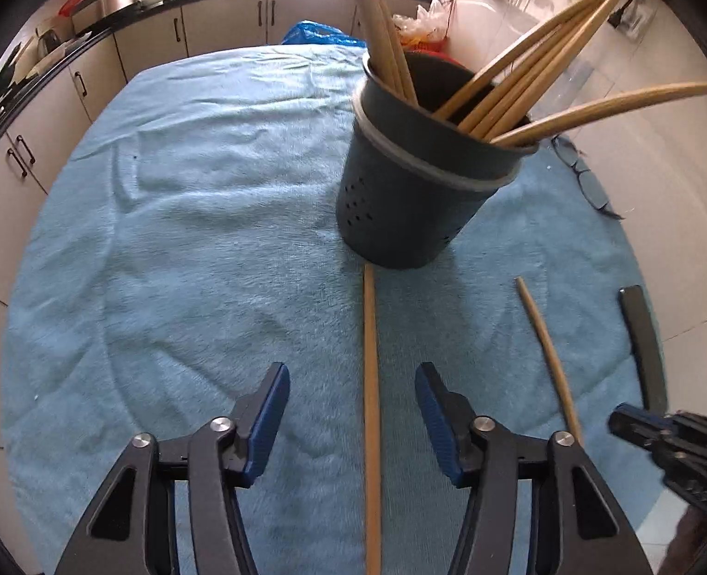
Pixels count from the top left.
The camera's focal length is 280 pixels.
Prompt: is the spot at (369,161) behind the spot at (123,247) depth-wise
Response: nope

Prompt: Is the spot at (175,213) out past 0.1 m from the camera?
Response: yep

Prompt: For this image, determine the depth of the spot at (134,321). Report lengths in metres. Digits only.
Response: 0.125

Prompt: Give me the direct distance from the spot at (149,242) to the spot at (316,226). Report lengths in metres. Digits only.
Response: 0.111

Prompt: the depth at the spot at (250,103)? Report lengths in metres. Digits only.
Response: 0.218

Prompt: Estimate, in the real 3D scene, the distance from the spot at (369,161) to the spot at (175,213). Report lengths in metres. Digits only.
Response: 0.134

Prompt: From the camera, how far is the spot at (316,226)? Report lengths in metres. Digits only.
Response: 0.169

